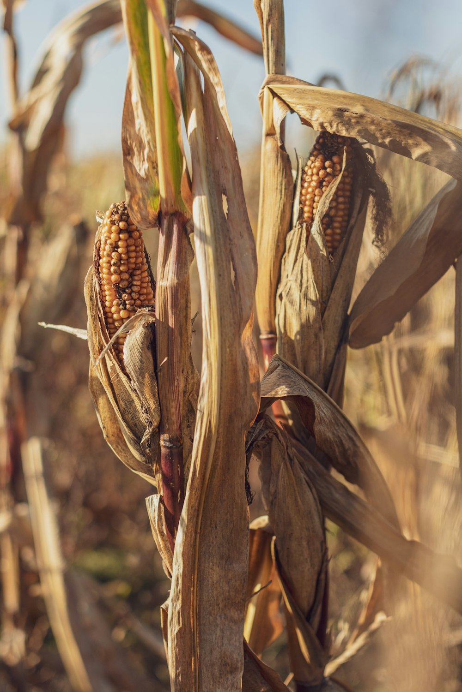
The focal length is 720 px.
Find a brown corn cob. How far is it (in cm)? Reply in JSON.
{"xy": [123, 271], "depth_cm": 52.9}
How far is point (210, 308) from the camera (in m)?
0.504
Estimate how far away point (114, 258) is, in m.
0.526
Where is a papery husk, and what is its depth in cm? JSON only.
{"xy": [295, 550], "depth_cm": 59.6}
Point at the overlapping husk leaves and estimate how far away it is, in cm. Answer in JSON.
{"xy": [130, 384], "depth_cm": 54.1}
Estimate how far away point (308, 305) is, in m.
0.591
